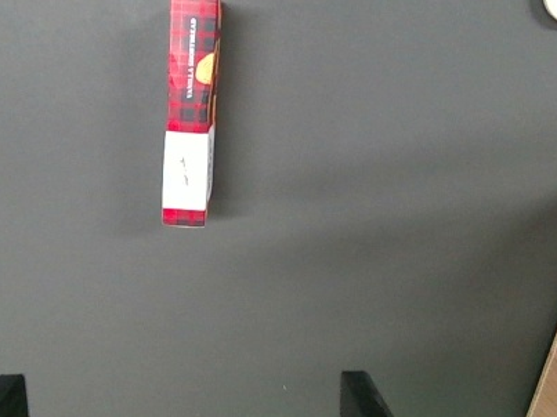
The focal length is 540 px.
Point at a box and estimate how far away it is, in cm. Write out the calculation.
Pixel: (195, 10)
Edge pixels: (168, 107), (215, 109)
Size in pixels = sqrt((215 - 168)**2 + (109 - 107)**2) = 47 px
Physical size ~ 4.2 cm
Distance from the camera = focal length * physical size / size in pixels = 540 * 4.2 / 47 = 48.3 cm
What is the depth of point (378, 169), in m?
0.589
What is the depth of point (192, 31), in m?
0.464
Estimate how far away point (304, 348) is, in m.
0.657
